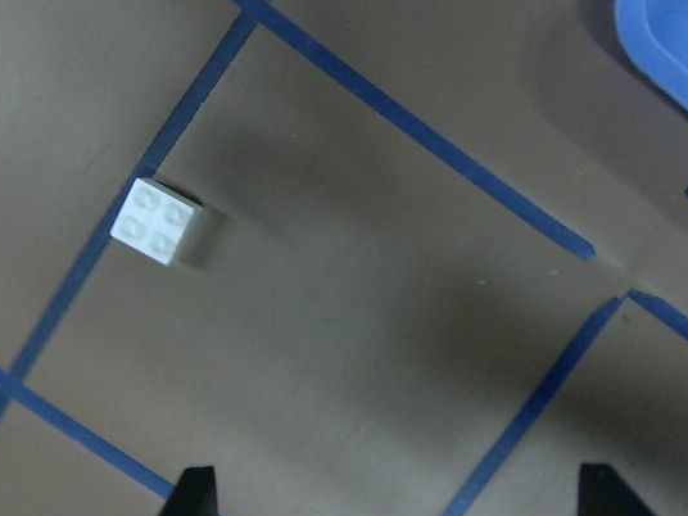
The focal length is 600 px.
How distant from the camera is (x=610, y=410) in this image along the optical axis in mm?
323

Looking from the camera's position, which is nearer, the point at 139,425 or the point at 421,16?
the point at 421,16

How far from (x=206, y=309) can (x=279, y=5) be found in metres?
0.163

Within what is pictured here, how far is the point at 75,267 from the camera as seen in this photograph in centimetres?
32.2

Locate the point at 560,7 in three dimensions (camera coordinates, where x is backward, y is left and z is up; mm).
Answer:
(-300, -110, 127)

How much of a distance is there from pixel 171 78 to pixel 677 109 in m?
0.261

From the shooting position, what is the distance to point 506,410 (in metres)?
0.324

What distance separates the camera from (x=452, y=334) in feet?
1.051

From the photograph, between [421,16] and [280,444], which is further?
[280,444]

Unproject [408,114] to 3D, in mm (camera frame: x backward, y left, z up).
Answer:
(-308, -34, 74)

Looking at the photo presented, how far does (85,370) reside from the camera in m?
0.327

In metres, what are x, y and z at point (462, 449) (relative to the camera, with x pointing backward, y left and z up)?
(-0.327, -0.065, -0.106)

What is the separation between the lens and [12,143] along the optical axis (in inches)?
12.36

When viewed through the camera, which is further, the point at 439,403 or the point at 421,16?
the point at 439,403

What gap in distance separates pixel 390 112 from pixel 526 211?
0.088 m

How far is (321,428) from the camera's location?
1.076ft

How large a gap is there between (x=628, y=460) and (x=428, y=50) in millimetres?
247

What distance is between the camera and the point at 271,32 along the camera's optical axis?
1.003 ft

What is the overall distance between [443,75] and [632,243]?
0.133 meters

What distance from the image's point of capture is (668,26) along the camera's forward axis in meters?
0.298

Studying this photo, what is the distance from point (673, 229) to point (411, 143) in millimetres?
146
